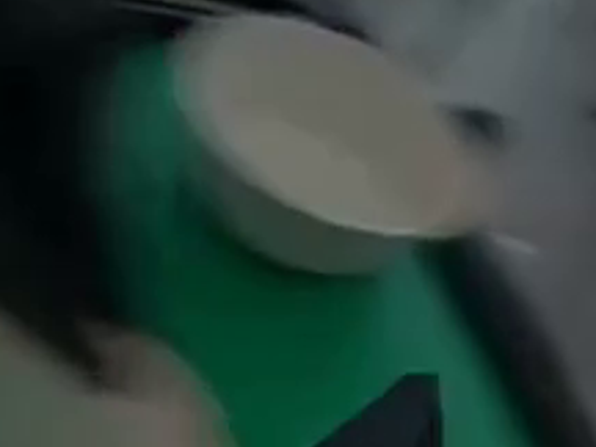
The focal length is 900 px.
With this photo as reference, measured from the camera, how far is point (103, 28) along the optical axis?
0.620ft

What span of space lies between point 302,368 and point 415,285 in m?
0.11

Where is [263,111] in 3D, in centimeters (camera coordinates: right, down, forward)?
(-1.7, -6.5, 54.4)

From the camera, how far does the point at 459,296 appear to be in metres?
0.53

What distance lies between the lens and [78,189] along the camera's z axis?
0.19 meters

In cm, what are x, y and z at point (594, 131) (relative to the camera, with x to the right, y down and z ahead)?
(88.5, -27.9, 258.0)

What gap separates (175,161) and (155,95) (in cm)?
5.7

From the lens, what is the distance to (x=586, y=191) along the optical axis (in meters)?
2.30

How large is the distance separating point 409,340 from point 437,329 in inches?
0.92

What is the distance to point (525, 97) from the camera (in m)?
2.54

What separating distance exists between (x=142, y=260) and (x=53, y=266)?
11.04 inches

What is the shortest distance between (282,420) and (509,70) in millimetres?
2361

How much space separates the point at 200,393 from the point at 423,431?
0.34 meters

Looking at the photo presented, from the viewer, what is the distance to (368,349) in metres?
0.47

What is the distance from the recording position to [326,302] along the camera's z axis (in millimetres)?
487

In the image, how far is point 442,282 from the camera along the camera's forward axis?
0.53 metres

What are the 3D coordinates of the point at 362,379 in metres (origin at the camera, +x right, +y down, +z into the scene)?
(0.034, 0.079, 0.456)

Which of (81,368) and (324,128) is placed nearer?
(81,368)

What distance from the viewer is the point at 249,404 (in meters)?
0.42
